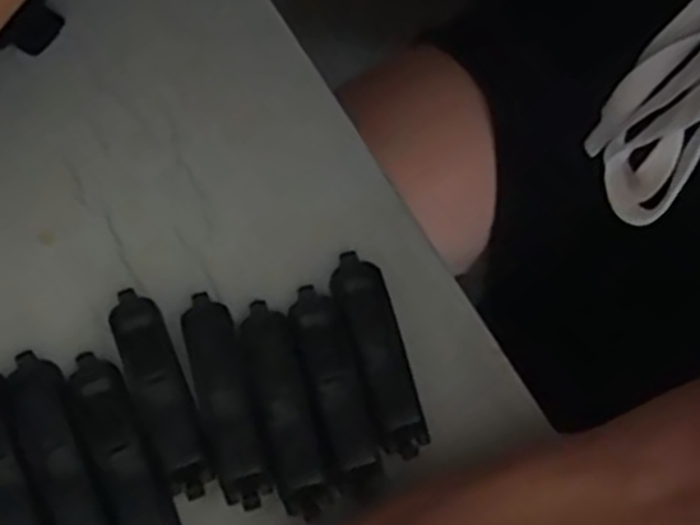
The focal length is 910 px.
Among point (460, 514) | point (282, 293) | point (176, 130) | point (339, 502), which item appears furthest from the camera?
point (176, 130)

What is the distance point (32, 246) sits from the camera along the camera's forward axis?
333mm

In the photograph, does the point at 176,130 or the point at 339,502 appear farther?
the point at 176,130

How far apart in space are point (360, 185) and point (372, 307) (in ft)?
0.176

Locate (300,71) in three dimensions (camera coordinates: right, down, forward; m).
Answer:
(-0.021, -0.079, 0.378)

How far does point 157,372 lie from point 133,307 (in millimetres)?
27

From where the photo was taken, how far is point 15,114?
35.5cm

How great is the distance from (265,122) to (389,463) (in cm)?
14.7

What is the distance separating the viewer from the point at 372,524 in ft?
0.903

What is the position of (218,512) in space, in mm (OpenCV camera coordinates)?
(-42, 80, 295)

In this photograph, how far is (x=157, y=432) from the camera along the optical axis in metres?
0.301

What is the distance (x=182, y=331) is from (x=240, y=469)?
53mm

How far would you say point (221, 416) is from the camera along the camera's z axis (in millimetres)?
305

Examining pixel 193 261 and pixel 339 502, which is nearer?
pixel 339 502

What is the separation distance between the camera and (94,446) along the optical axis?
298 millimetres

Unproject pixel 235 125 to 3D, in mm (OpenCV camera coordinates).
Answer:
(-47, -56, 369)

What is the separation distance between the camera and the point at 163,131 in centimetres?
36.3

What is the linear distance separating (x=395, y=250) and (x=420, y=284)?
0.053 ft

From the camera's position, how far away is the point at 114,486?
29.3 centimetres

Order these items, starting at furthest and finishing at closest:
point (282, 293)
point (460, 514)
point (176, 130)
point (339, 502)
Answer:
point (176, 130) > point (282, 293) > point (339, 502) > point (460, 514)

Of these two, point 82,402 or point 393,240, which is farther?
point 393,240

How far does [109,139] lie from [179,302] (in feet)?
0.256

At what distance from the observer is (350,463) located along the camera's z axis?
0.987 ft
